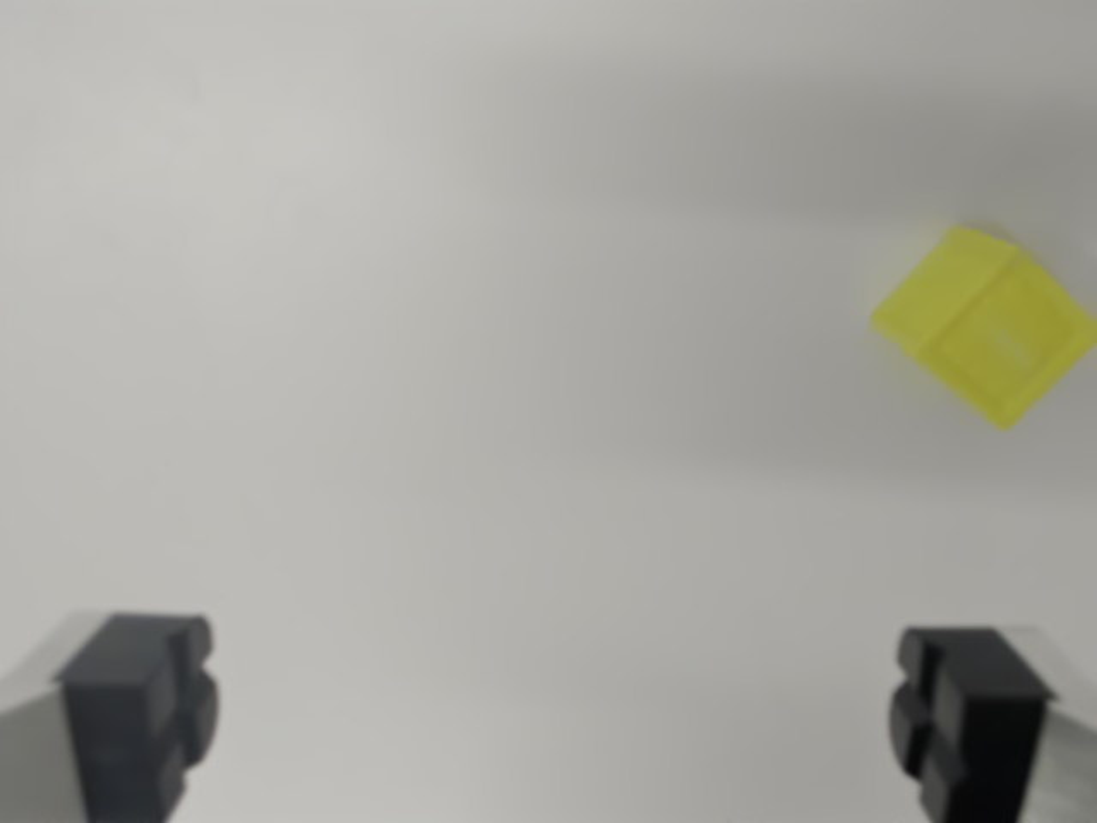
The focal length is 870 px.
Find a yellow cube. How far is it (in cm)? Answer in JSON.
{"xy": [981, 316], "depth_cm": 33.5}
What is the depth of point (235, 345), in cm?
39.3
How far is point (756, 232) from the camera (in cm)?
37.6
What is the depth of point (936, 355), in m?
0.340
